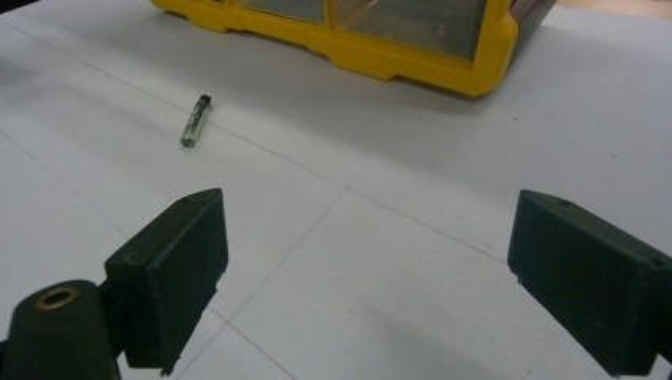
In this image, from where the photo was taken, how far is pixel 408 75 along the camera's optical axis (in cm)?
24.9

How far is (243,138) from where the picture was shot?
0.239m

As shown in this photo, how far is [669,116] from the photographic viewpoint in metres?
0.218

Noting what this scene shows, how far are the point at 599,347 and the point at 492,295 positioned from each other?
85 millimetres

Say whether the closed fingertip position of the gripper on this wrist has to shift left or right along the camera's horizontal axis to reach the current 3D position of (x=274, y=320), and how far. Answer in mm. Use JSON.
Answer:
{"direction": "left", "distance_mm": 36}

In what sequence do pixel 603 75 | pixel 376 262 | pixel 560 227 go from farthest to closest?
pixel 603 75
pixel 376 262
pixel 560 227

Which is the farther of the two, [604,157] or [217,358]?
[604,157]

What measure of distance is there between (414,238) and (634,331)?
4.41 inches

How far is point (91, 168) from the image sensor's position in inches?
9.11

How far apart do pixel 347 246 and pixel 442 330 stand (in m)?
0.058

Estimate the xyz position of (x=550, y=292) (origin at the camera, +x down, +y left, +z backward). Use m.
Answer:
(0.025, -0.052, -0.082)

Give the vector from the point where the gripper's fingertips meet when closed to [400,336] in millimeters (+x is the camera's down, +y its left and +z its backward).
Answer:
(55, -18, -32)

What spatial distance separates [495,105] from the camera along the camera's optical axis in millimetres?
238

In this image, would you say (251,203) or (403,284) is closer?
(403,284)

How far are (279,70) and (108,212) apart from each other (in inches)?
6.70

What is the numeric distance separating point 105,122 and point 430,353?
277mm

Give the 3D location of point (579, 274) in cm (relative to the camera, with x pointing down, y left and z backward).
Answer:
(1.8, -5.3, -7.4)

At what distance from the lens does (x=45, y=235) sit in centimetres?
19.6

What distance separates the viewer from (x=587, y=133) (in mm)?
213

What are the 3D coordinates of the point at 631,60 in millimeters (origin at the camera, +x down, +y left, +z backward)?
(-97, -224, -259)

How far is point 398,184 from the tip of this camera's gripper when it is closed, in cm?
9.2

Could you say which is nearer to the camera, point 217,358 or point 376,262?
point 217,358

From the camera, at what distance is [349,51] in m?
0.267

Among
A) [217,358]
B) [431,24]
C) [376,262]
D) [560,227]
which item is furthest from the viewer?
[431,24]

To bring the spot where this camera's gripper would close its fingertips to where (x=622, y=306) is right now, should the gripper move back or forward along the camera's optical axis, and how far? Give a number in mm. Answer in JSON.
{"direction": "back", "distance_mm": 47}

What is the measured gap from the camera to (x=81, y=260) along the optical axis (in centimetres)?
18.3
